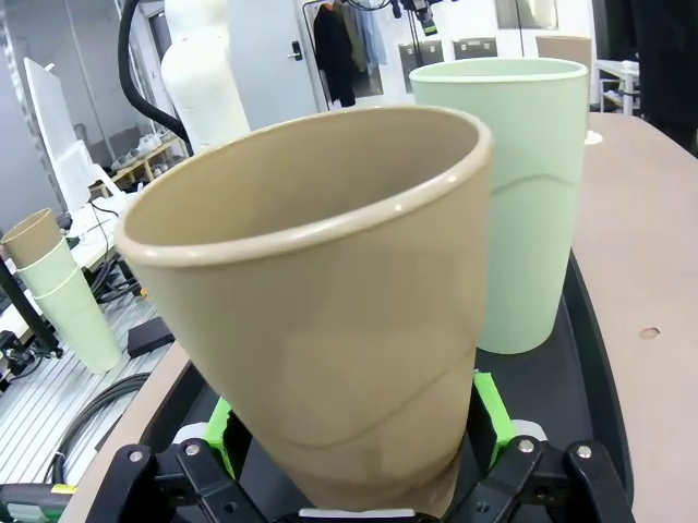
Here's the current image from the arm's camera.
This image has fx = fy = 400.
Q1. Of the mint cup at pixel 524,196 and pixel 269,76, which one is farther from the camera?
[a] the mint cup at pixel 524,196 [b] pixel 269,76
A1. b

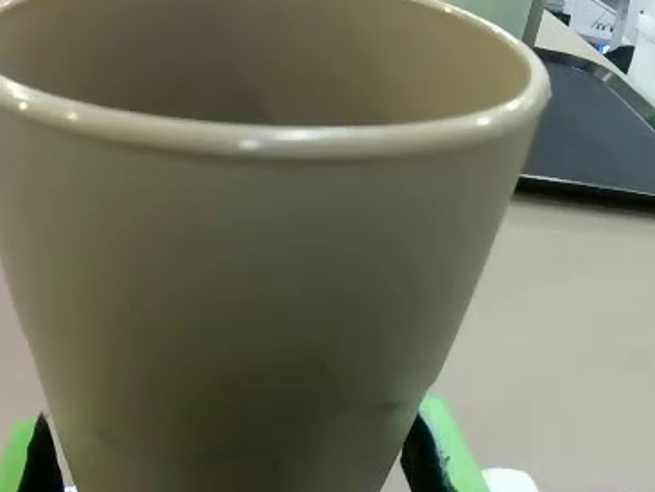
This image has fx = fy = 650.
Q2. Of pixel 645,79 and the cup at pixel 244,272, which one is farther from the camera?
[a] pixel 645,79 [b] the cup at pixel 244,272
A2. a

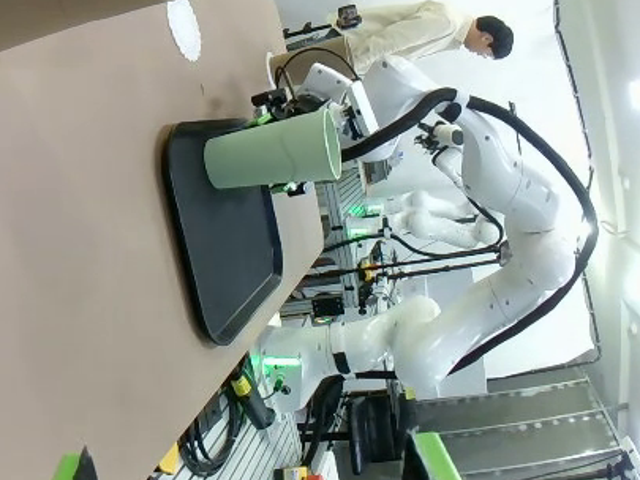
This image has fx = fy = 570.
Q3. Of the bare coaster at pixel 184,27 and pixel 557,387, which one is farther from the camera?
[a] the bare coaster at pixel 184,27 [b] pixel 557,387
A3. b

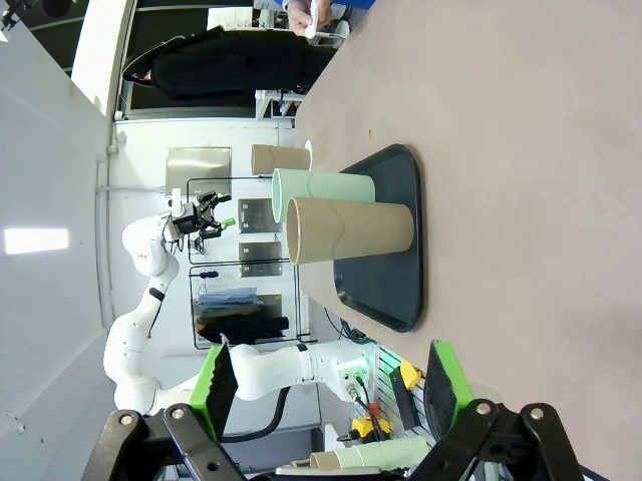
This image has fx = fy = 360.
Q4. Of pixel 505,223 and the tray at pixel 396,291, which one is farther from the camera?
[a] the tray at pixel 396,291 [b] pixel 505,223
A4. a

